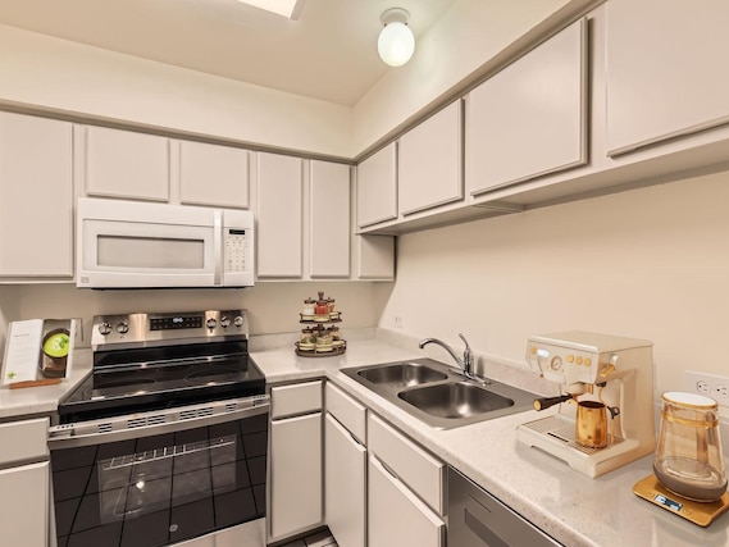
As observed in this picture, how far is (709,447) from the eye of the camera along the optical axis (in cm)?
77

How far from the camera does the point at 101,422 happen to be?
56.7 inches

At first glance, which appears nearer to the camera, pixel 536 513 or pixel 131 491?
pixel 536 513

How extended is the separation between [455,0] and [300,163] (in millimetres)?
1175

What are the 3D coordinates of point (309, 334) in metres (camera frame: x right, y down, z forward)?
(-0.35, 0.39, 2.28)

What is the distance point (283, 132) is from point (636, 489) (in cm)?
220

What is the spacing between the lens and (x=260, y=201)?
2142mm

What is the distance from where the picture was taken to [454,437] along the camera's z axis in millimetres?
1081

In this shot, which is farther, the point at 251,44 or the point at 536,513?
the point at 251,44

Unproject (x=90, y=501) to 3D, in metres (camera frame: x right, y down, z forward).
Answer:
(-1.08, 0.89, 1.43)

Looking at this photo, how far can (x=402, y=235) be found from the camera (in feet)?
8.04

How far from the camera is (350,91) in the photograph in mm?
2204

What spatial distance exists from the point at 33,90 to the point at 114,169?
438mm

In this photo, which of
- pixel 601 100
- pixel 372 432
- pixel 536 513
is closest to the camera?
pixel 536 513

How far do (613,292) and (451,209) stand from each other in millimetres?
677

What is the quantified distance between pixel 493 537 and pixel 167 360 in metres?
1.84

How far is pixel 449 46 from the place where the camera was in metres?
1.52

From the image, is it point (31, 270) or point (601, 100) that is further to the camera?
point (31, 270)

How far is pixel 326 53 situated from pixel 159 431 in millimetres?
1925

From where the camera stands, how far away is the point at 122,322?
6.56ft

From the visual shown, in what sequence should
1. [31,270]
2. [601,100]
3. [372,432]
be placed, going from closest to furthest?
[601,100] → [372,432] → [31,270]

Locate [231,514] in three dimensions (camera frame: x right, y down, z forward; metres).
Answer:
(-0.61, 1.10, 1.66)

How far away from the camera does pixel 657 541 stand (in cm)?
66
